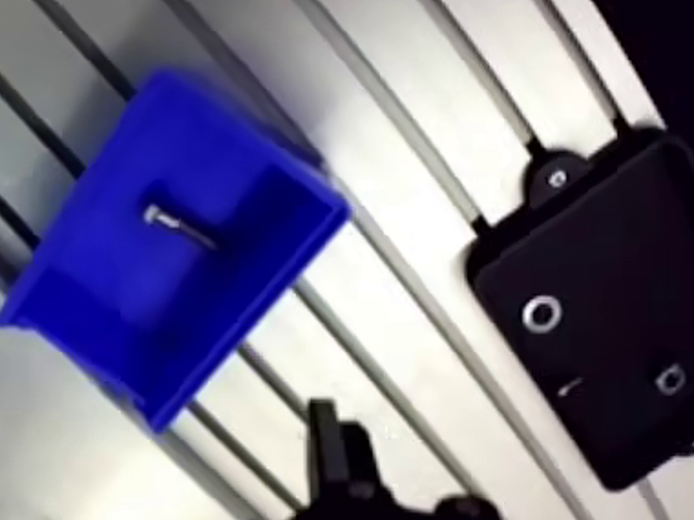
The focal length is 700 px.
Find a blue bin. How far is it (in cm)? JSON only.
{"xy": [141, 300], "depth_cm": 39.6}
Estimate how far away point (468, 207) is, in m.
0.372
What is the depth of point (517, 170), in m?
0.350
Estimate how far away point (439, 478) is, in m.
0.440
